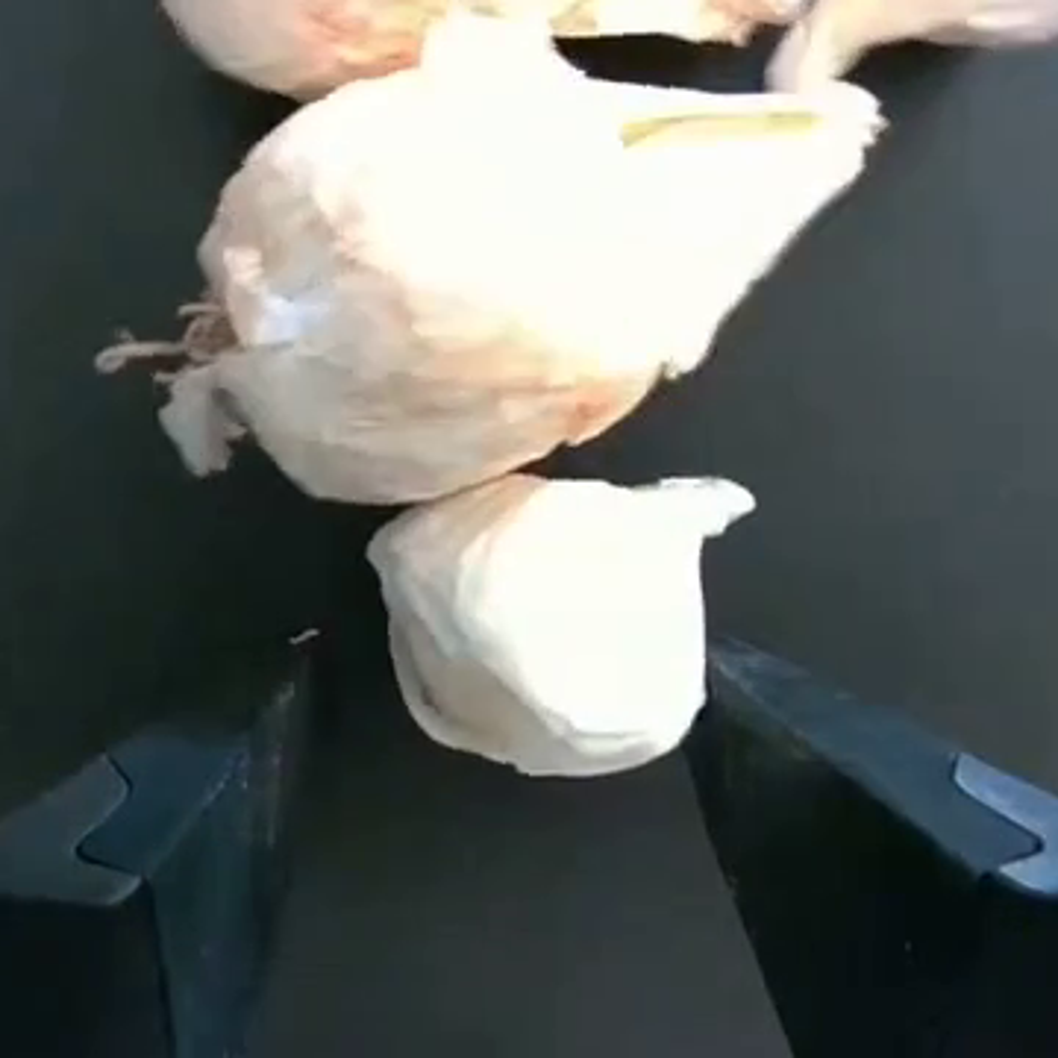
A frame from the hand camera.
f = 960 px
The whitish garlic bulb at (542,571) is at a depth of 8 cm.
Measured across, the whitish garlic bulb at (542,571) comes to 3 cm.
